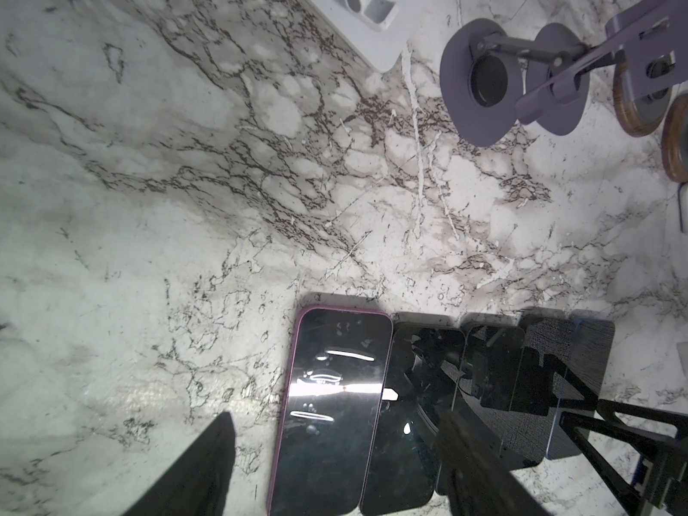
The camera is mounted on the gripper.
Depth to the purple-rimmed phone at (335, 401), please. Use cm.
Somewhere near 19.7 centimetres.
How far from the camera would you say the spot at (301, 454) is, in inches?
7.5 inches from the camera.
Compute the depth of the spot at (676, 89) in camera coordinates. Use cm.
Roughly 34.3 centimetres.
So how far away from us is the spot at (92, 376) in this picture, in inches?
Roughly 5.8 inches.
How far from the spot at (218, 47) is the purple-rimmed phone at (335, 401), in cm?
Straight line: 21.4 centimetres.
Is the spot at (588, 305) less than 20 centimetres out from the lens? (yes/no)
no
